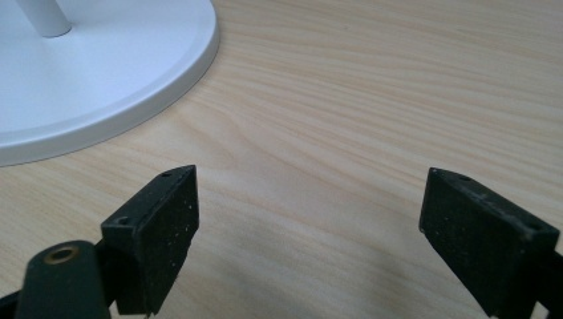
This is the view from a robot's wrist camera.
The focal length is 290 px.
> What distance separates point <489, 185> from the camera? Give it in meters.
0.139 m
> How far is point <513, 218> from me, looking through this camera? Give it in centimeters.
6.3 cm
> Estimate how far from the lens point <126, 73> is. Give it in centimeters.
16.6 cm
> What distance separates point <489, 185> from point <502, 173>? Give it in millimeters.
13 mm
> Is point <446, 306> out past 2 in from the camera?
yes
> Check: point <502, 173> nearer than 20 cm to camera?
yes
